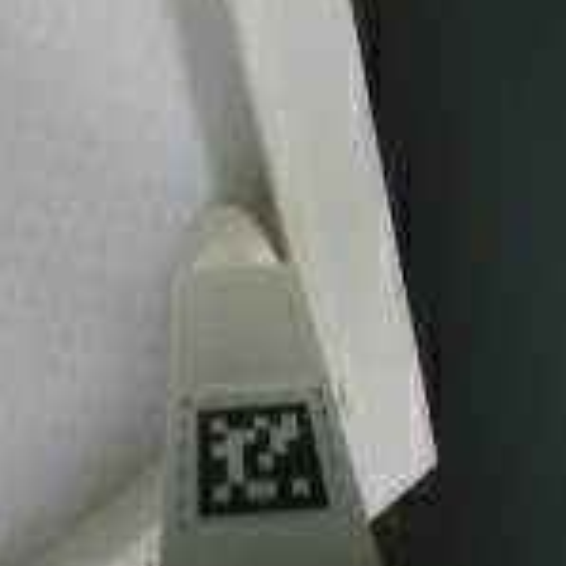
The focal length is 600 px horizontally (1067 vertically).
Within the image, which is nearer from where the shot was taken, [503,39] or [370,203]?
[370,203]

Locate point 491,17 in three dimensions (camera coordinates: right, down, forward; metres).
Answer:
(0.064, -0.046, 0.193)

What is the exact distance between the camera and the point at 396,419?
0.18 meters

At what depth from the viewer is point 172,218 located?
0.591 feet

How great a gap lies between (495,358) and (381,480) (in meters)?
0.06

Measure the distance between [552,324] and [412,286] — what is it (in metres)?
0.05

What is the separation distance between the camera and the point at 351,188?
0.17 metres

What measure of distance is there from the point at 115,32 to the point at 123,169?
0.072 feet

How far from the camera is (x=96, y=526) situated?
180 mm

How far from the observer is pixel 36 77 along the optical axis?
0.17 meters

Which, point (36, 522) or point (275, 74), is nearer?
point (275, 74)

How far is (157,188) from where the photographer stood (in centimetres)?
17.8

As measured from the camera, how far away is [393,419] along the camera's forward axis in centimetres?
17.8

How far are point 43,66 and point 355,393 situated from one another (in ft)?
0.34

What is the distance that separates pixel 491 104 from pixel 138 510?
5.17 inches

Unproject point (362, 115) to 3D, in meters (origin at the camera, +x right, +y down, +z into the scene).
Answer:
(0.021, -0.025, 0.163)

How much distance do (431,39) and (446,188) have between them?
2.7cm

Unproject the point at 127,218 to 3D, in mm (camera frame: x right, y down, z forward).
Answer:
(-47, -11, 177)

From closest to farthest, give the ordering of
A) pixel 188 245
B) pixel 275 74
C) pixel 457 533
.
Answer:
1. pixel 275 74
2. pixel 188 245
3. pixel 457 533

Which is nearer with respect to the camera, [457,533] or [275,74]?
[275,74]

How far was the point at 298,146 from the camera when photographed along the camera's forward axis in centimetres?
16.1

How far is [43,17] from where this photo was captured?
0.17 metres

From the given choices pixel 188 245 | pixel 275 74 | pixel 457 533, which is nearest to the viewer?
pixel 275 74
